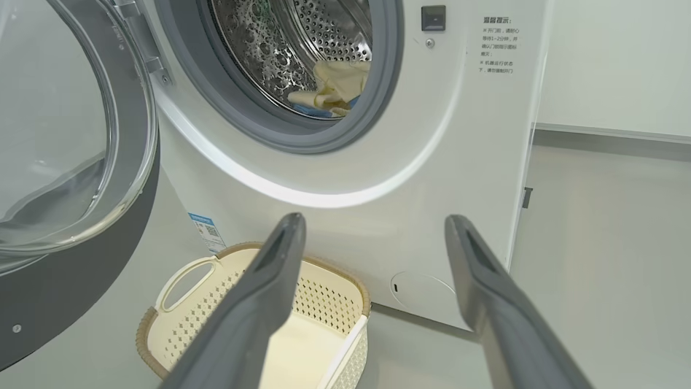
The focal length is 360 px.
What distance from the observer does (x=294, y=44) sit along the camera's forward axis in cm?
59.2

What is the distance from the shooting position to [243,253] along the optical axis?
55.6 centimetres

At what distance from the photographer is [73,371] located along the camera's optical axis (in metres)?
0.574

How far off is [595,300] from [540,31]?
0.477m

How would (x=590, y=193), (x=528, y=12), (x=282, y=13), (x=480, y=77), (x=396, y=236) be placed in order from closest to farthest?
(x=528, y=12) → (x=480, y=77) → (x=396, y=236) → (x=282, y=13) → (x=590, y=193)

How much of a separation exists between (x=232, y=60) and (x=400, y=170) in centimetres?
28.8

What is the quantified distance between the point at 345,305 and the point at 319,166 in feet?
0.664

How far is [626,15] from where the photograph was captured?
665 mm

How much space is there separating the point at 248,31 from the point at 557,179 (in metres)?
0.710

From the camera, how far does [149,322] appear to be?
453 millimetres

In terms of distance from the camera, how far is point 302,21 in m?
0.615

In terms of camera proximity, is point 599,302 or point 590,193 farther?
point 590,193

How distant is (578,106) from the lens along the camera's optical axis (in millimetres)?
802

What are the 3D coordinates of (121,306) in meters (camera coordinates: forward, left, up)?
(0.666, 0.404, -0.204)

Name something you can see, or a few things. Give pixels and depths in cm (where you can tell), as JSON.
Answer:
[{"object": "swung door", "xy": [4, 338]}, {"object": "basket", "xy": [326, 298], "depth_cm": 53.4}]

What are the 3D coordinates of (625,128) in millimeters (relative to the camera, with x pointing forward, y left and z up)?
(787, -642, 152)

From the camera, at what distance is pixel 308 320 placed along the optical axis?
0.575 metres

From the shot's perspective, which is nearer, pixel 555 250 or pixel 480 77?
pixel 480 77
